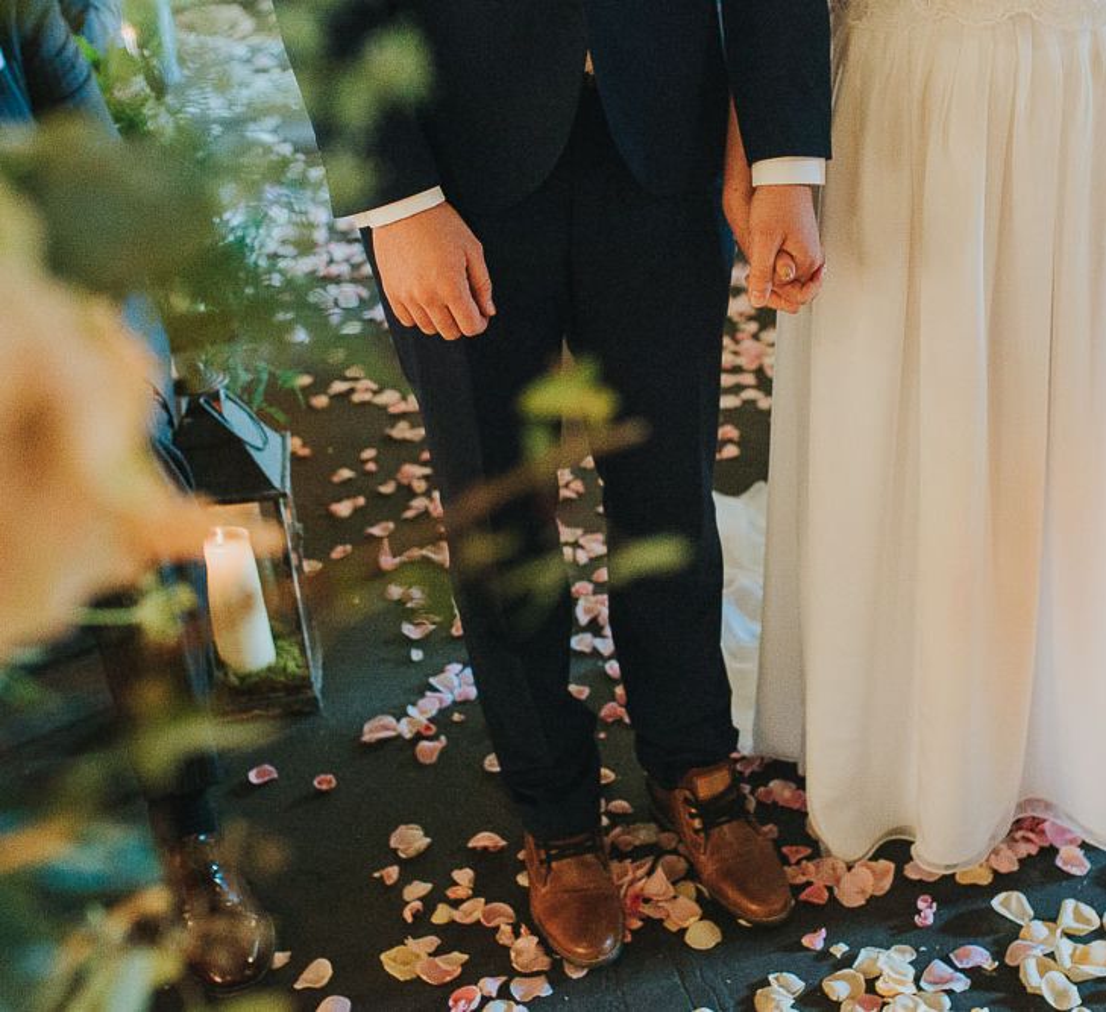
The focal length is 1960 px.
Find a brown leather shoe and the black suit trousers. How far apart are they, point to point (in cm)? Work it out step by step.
Brown leather shoe: pixel (725, 844), depth ≈ 244.7 cm
Black suit trousers: pixel (651, 489), depth ≈ 223.5 cm
Difference across the image ≈ 45.2 cm
Depth difference = 244.7 − 223.5 = 21.2 cm
Distance = √(difference across the image² + depth difference²) = √(45.2² + 21.2²) = 49.9 cm
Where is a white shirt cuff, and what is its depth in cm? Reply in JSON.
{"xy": [398, 210], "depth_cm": 195.7}
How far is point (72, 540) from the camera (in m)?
0.960
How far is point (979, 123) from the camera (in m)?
2.049
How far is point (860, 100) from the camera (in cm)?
210.9
